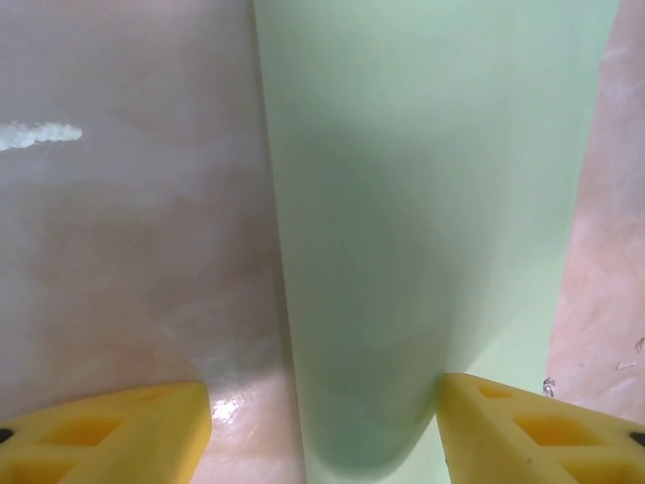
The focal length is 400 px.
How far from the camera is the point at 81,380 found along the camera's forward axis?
7.4cm

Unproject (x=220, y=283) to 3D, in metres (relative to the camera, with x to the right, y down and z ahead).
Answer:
(-0.019, 0.007, 0.077)

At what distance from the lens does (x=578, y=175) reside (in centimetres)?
9.9

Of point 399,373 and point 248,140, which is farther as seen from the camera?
point 399,373

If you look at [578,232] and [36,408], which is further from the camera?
[578,232]

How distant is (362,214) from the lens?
0.076m

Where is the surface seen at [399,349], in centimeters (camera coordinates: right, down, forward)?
(1.9, 2.3, 8.9)

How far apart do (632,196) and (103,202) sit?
0.132 metres

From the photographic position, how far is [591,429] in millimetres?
65

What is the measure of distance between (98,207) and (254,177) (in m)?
0.027

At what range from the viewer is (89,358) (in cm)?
7.3

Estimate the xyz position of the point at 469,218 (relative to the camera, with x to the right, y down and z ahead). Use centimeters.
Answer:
(3.4, -0.6, 8.9)

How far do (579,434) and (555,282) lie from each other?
52 millimetres

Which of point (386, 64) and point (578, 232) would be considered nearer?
point (386, 64)

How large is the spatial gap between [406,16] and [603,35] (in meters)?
0.052

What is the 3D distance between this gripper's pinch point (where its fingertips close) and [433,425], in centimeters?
3.6

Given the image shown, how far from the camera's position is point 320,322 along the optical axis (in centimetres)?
8.2

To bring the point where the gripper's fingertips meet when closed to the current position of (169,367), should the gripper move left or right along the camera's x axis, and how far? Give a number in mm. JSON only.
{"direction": "left", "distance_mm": 30}

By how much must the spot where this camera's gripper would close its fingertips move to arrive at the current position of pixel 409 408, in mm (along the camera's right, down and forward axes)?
(22, 6, 4)

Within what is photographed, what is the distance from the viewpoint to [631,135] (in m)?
0.102

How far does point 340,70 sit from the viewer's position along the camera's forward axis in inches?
2.62

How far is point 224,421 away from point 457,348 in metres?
0.058

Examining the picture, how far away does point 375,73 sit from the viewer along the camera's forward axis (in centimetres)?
6.9

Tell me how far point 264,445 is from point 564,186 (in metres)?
0.098

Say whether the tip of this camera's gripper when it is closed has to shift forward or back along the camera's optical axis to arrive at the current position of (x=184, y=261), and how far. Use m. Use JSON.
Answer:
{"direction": "back", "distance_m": 0.020}
